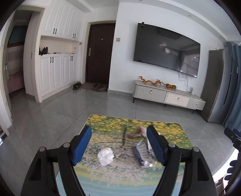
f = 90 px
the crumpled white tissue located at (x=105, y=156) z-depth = 28 centimeters
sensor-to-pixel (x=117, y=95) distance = 211 centimeters
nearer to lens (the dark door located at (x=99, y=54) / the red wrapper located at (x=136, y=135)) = the red wrapper
